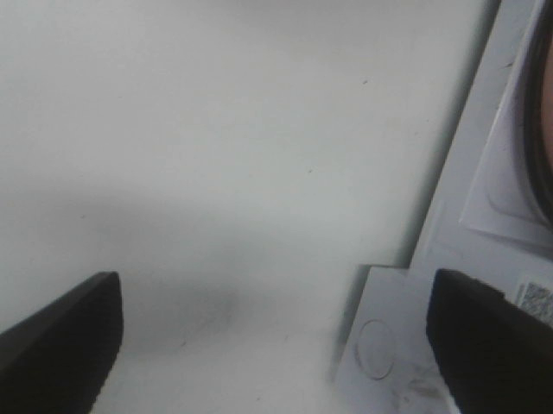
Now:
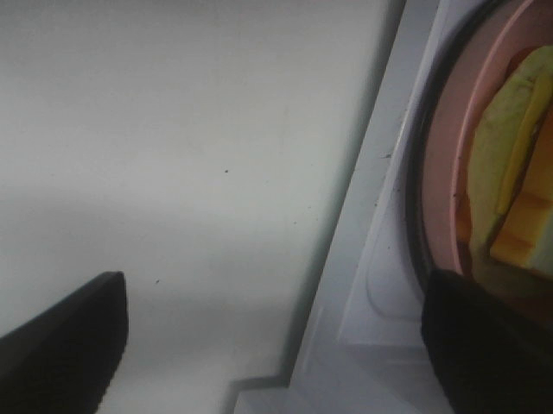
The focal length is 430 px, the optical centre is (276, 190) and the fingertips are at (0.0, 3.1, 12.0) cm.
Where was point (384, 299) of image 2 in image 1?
[499, 196]
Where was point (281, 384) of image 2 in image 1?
[401, 267]
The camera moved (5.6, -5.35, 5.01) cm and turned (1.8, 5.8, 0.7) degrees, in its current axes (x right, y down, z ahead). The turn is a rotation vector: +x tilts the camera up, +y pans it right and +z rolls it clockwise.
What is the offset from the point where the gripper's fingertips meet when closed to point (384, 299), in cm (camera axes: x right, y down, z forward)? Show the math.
In image 1: (499, 196)
Lens distortion: small
With the camera's turn undone = (499, 196) rotated by (-1.8, -5.8, -0.7) degrees = (447, 207)
Disparity in y = 207 - 299 = -92 px
Pixels from centre = 207 - 190 = 17 px
Depth = (focal length * move down - pixels from centre * move ahead) / disparity = (430 * (-5.35) - 17 * 5.01) / (-92) = (-2300.5 - 85.17) / (-92) = -2385.67 / (-92) = 25.9 cm
Right of the camera = (x - centre x) * depth / focal length = (384 - 276) * 25.9 / 430 = 6.5 cm
Down from the camera = (y - centre y) * depth / focal length = (299 - 190) * 25.9 / 430 = 6.6 cm
Offset = (right, down, depth) - fingertips = (6.5, 6.6, 25.9) - (0.0, 3.1, 12.0) = (6.5, 3.5, 13.9) cm
Would closing now pinch that exact spot? no
